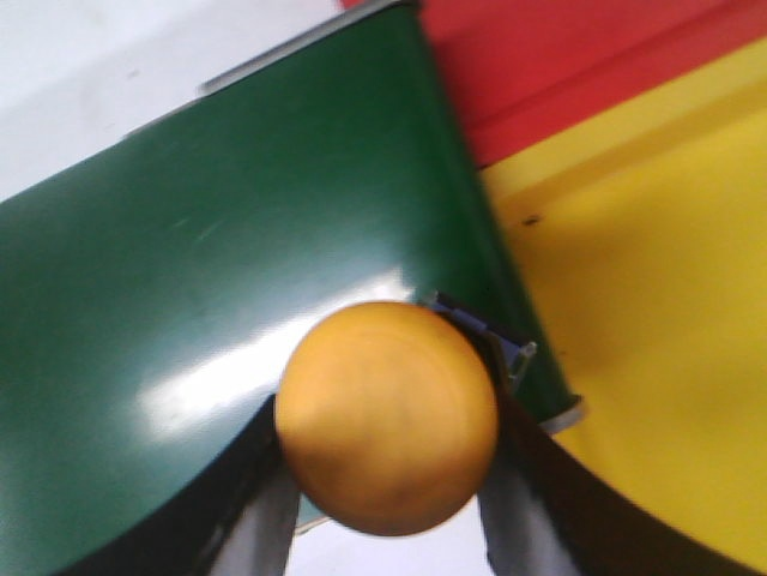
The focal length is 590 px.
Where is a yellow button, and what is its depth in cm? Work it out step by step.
Pixel: (386, 415)
Opposite edges: (335, 312), (440, 522)
Apparent span = √((440 - 335)² + (522 - 312)²) = 235 px
Actual span ≈ 3.9 cm
Depth = focal length × actual span / apparent span = 590 × 3.9 / 235 = 9.8 cm
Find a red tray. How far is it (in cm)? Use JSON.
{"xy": [563, 66], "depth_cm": 25.7}
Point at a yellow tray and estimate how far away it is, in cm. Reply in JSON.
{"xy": [647, 337], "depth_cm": 25.3}
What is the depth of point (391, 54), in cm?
20.2
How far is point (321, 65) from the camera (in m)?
0.204
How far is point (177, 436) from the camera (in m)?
0.208
